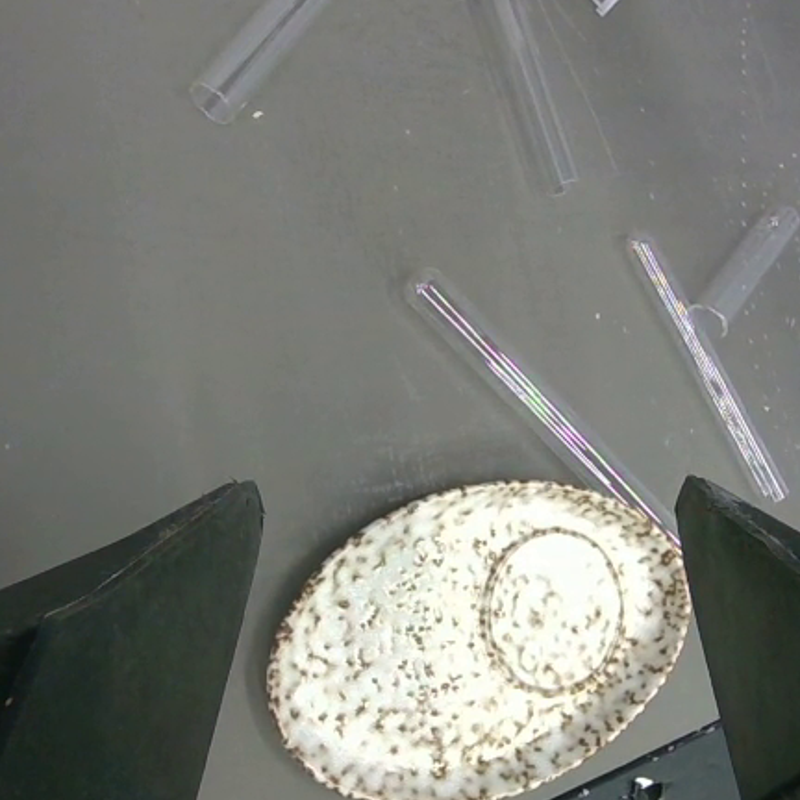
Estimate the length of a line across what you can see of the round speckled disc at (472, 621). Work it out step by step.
Physical size ~ 11.3 cm
Endpoints: (438, 494), (519, 791)
Size in the image = sqrt((519 - 438)**2 + (791 - 494)**2) = 308 px
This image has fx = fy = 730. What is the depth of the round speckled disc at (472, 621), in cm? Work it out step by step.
Depth = focal length * physical size / size in the image = 730 * 11.3 / 308 = 26.8 cm
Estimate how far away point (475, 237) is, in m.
0.314
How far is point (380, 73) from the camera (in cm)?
30.8
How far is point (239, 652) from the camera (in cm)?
24.2
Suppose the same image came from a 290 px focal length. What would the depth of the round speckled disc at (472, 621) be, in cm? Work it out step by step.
Depth = focal length * physical size / size in the image = 290 * 11.3 / 308 = 10.6 cm
